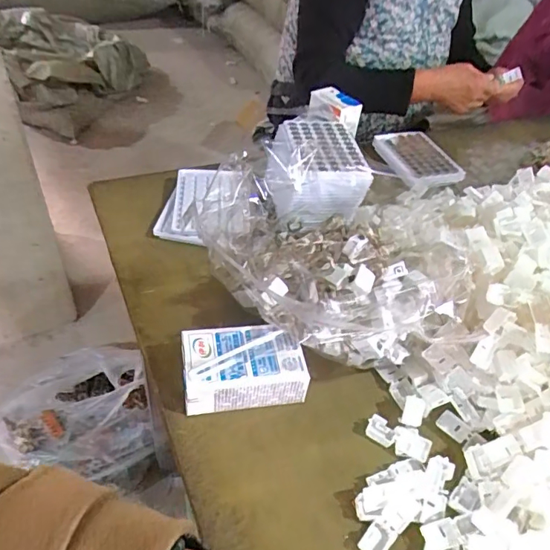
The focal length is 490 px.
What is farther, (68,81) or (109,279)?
(68,81)

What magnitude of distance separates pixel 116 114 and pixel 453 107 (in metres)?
1.288

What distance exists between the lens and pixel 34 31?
4.821 ft

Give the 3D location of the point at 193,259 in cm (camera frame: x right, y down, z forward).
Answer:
(-9.3, -1.8, 55.6)

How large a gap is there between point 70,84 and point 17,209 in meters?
0.749

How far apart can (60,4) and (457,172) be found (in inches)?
57.41

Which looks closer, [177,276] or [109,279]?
[177,276]

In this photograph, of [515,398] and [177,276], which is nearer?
[515,398]

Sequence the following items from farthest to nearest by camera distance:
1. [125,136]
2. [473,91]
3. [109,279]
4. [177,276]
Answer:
[125,136]
[109,279]
[473,91]
[177,276]

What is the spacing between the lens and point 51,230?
1074mm

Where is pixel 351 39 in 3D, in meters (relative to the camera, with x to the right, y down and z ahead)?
(0.136, -0.416, 0.859)

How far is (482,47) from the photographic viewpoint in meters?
1.897

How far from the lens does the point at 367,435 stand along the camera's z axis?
428 mm

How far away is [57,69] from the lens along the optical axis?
4.914 ft

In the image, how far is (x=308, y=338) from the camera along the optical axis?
17.06 inches

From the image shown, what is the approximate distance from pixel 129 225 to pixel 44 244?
0.620 metres

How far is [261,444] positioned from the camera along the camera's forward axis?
1.362 ft

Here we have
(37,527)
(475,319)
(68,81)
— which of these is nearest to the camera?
(37,527)

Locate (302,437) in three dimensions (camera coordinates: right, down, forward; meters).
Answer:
(0.024, 0.142, 0.424)

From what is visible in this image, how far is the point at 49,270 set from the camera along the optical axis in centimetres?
112.8

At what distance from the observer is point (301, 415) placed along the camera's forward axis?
0.440 metres

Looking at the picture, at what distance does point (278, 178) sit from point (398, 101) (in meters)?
0.462

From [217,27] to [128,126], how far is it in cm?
65.9
